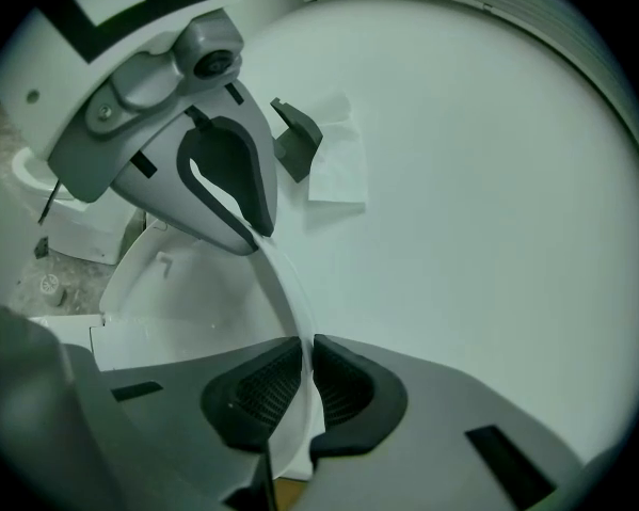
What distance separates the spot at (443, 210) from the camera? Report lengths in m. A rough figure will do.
approximately 0.22 m
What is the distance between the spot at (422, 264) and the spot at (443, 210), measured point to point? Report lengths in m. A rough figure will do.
approximately 0.09 m
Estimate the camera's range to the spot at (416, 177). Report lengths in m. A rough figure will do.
approximately 0.24 m
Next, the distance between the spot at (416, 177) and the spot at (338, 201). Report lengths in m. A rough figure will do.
approximately 0.14 m
